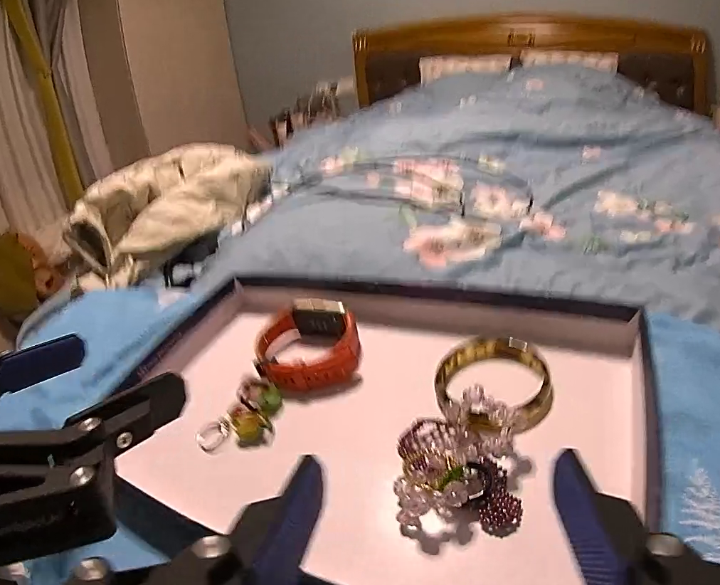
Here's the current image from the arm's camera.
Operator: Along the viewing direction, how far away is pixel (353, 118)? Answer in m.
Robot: 1.827 m
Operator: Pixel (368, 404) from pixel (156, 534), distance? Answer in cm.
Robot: 13.8 cm
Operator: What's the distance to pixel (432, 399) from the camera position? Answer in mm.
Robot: 226 mm
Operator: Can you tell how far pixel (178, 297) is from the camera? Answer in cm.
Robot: 40.3 cm
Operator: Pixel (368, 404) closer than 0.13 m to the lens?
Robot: no
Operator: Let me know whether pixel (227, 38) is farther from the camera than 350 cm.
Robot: no
